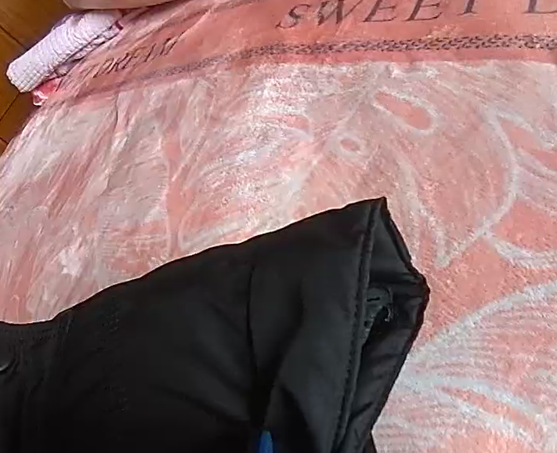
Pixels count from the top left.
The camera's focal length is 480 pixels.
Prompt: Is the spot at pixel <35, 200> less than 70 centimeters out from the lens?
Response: Yes

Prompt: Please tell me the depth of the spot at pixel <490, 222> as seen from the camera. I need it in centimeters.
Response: Roughly 19 centimeters

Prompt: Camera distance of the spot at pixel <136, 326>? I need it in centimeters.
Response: Roughly 14 centimeters

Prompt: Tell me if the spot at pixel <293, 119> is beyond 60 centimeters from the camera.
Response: No

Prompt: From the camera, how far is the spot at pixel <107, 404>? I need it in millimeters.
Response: Roughly 136 millimeters

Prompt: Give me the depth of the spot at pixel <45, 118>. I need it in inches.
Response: Roughly 28 inches

